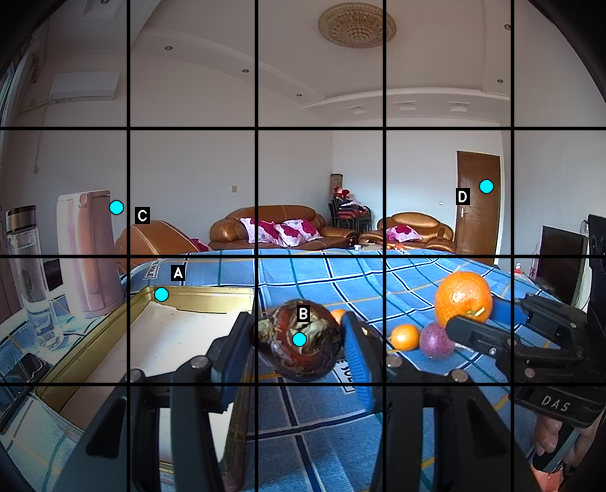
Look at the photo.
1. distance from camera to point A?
0.34 metres
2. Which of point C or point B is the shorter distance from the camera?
Point B
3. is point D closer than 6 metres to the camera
Yes
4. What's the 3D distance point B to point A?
0.33 metres
